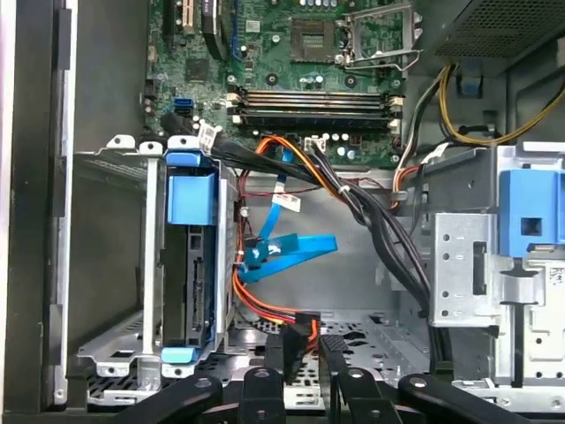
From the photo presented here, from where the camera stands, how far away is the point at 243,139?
329mm

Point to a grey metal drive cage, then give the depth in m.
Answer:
[106, 352], 0.197 m

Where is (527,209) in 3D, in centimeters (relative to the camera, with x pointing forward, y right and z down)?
(17.7, 12.6, -0.3)

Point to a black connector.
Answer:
(301, 328)

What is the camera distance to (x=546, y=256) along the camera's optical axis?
186mm

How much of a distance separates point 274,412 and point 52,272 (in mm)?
144

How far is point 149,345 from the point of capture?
190 millimetres

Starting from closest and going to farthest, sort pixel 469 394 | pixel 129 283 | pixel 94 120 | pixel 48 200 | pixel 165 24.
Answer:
1. pixel 469 394
2. pixel 48 200
3. pixel 94 120
4. pixel 129 283
5. pixel 165 24

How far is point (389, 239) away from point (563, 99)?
0.180m

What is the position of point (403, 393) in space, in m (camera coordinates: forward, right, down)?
(0.107, 0.038, 0.055)

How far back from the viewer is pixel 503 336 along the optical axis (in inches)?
7.34

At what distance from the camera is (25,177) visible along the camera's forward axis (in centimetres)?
17.2

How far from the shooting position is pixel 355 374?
114 millimetres

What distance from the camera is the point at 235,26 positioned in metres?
0.320

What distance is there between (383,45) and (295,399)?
31.3cm

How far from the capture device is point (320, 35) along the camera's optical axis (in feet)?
1.088

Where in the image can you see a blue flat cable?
(291, 246)

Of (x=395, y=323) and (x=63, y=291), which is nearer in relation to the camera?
(x=63, y=291)

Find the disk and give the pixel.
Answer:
(190, 281)

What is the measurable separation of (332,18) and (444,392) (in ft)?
1.089
